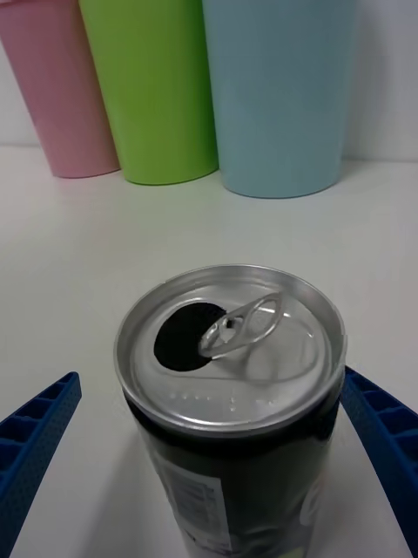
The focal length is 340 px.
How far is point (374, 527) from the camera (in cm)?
12.8
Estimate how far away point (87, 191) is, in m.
0.479
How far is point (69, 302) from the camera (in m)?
0.266
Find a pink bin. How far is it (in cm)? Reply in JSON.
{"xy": [50, 53], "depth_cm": 43.5}
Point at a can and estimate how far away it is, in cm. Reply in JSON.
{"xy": [239, 399], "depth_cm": 6.5}
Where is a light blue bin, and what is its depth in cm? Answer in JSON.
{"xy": [280, 91], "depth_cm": 32.8}
